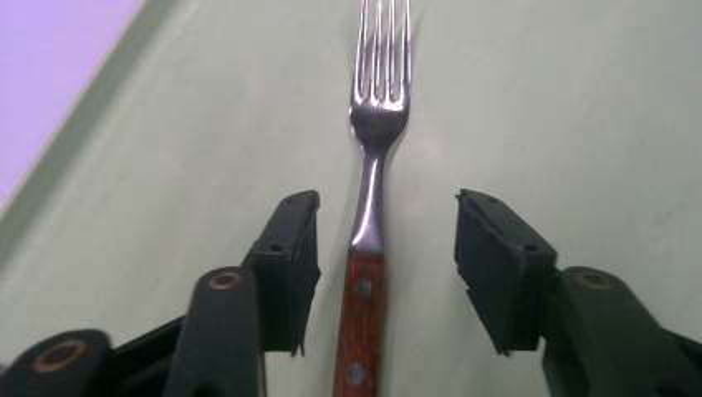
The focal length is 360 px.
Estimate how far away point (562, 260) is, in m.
0.13
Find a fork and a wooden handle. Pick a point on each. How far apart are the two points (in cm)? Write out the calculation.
Fork: at (378, 111), depth: about 14.9 cm
Wooden handle: at (365, 285), depth: about 12.3 cm
Gap in the image plane: about 6.6 cm
Depth gap = 14.9 - 12.3 = 2.6 cm
Total distance = sqrt(gap in the image plane^2 + depth gap^2) = sqrt(6.6^2 + 2.6^2) = 7.1 cm
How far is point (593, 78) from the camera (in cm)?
14.5
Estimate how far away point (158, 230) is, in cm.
14.5
